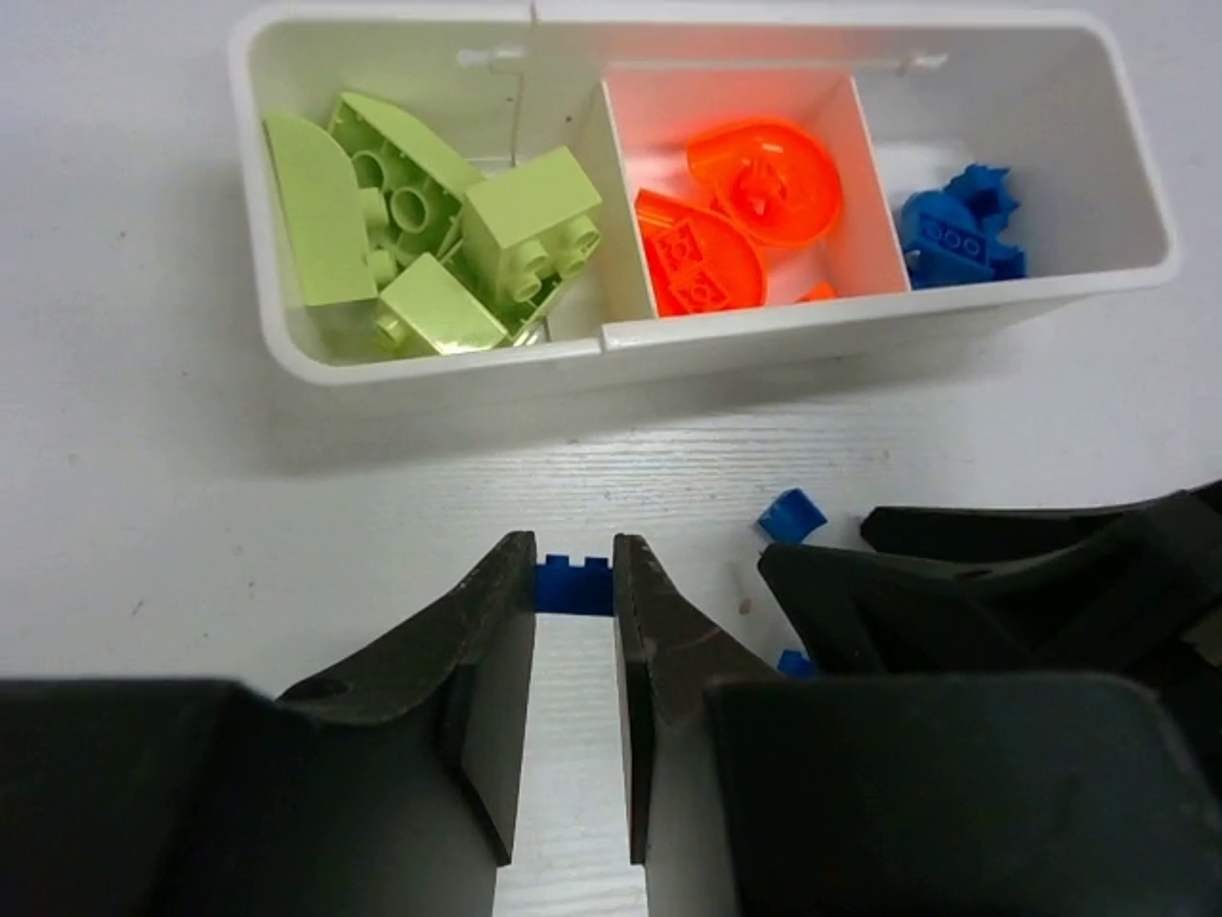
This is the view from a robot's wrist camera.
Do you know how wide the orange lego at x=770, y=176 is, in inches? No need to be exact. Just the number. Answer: 2
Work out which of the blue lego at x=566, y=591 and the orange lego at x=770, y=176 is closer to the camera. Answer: blue lego
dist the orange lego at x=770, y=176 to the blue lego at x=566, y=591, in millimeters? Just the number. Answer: 175
